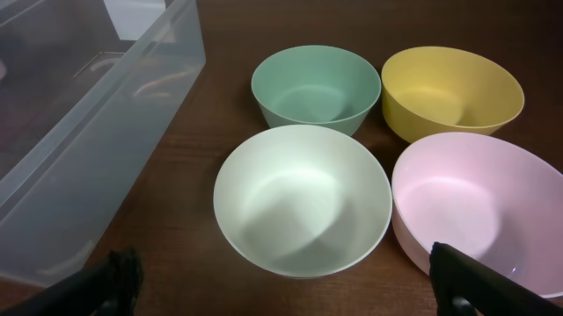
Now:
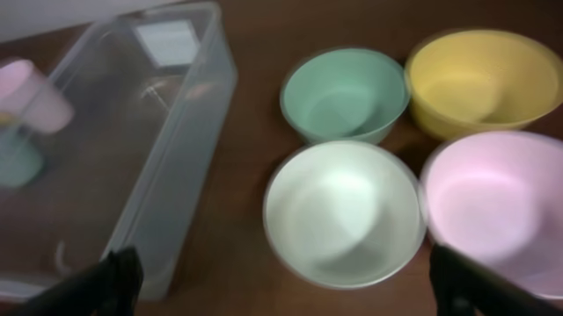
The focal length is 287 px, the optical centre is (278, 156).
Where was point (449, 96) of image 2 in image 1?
[419, 105]
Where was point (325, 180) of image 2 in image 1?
[288, 167]
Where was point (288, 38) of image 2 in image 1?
[265, 36]
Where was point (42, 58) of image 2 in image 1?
out of view
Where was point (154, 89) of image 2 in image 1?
[109, 63]
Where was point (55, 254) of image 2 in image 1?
out of view
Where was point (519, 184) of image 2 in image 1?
[485, 191]
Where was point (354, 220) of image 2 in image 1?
[315, 214]
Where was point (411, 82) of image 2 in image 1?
[383, 82]
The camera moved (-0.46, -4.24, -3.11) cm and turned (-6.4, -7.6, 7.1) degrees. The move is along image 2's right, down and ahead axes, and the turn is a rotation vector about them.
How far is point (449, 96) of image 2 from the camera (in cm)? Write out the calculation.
In image 1: (419, 105)
Lens distortion: small
Corrected for the turn = (419, 105) rotated by (6.4, 7.6, -7.1) degrees = (465, 44)
Disparity in y = 44 - 96 = -52 px
Pixels from centre = 44 - 156 = -112 px
Depth = (focal length * move down - pixels from centre * move ahead) / disparity = (287 * (-4.24) - (-112) * (-3.11)) / (-52) = (-1216.88 - 348.32) / (-52) = -1565.2 / (-52) = 30.1 cm
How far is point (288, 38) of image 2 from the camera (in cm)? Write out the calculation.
In image 1: (265, 36)
Lens distortion: small
Corrected for the turn = (265, 36) rotated by (6.4, 7.6, -7.1) degrees = (286, -3)
Disparity in y = -3 - 38 = -41 px
Pixels from centre = -3 - 156 = -159 px
Depth = (focal length * move down - pixels from centre * move ahead) / disparity = (287 * (-4.24) - (-159) * (-3.11)) / (-41) = (-1216.88 - 494.49) / (-41) = -1711.37 / (-41) = 41.7 cm
